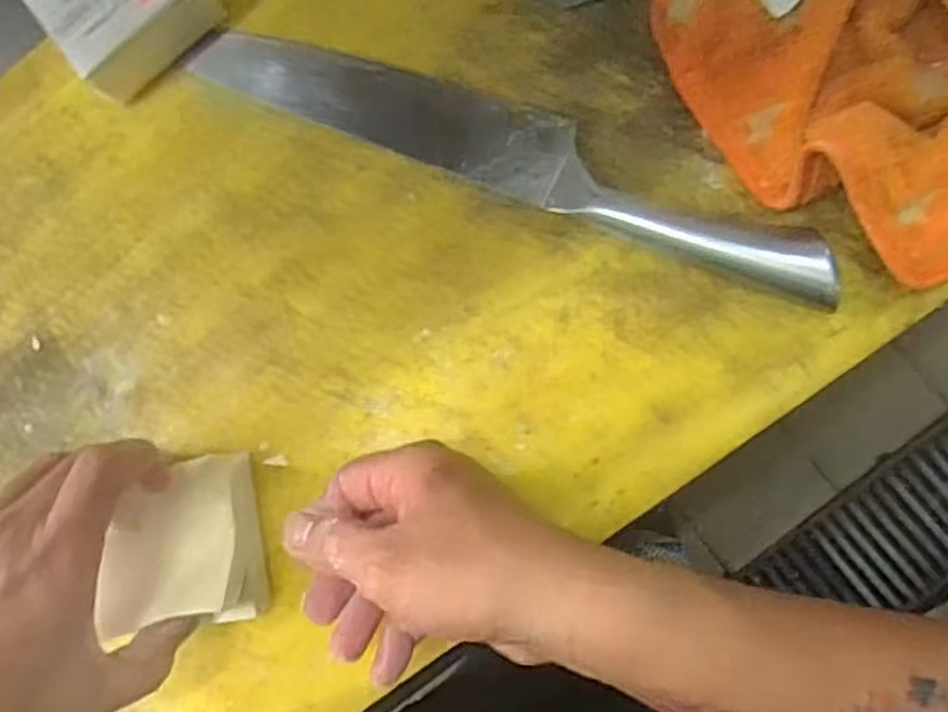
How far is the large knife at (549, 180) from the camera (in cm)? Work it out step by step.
Edges: (199, 47), (834, 260)
Physical size parallel to the image plane ≈ 32.6 cm
Size in the image = √((834 - 199)² + (260 - 47)²) = 670 px
Focal length ≈ 800 px
Depth = focal length × physical size / size in the image = 800 × 32.6 / 670 = 38.9 cm
